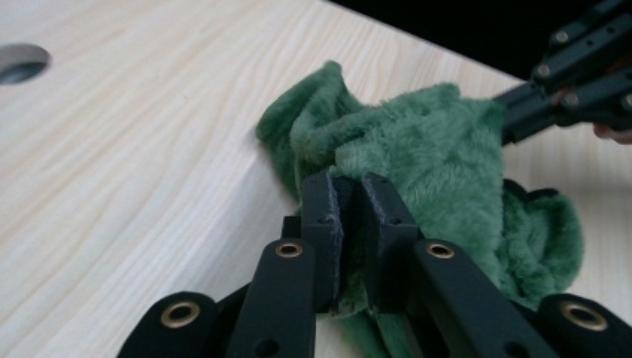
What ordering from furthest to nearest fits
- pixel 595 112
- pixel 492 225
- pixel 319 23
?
pixel 319 23 > pixel 595 112 > pixel 492 225

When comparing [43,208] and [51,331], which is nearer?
[51,331]

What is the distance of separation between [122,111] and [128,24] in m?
0.108

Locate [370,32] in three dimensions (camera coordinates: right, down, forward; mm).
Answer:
(59, -160, 350)

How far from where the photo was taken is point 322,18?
349mm

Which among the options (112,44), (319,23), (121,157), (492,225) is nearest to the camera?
(492,225)

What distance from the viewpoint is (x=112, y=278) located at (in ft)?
0.587

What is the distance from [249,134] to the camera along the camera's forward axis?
249 millimetres

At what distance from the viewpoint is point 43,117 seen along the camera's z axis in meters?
0.229

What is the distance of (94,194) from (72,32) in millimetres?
172

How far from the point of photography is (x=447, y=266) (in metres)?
0.065

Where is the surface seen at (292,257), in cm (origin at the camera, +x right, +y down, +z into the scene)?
(-0.5, 1.6, 6.8)

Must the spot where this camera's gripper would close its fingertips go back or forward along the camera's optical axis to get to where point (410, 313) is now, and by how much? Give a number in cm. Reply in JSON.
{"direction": "back", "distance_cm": 4.2}

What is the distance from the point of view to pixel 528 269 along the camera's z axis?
0.192 metres

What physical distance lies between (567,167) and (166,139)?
337mm

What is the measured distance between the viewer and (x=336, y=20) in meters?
0.351

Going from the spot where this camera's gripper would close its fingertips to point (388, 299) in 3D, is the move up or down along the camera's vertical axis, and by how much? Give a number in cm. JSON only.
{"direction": "down", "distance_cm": 2.1}

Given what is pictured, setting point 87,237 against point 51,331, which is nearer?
point 51,331

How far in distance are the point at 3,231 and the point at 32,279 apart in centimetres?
3.7

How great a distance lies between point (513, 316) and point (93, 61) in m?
0.325

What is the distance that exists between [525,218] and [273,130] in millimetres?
181

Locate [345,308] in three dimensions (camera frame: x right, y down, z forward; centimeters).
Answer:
(0.9, 3.9, 9.9)

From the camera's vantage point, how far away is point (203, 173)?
224 mm

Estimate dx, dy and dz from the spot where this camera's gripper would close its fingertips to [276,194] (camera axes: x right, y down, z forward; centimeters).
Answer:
(-3.7, 0.3, 11.1)

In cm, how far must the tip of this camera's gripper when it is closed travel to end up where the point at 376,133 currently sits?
3.3

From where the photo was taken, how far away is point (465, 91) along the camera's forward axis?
0.321 metres

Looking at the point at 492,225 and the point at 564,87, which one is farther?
the point at 564,87
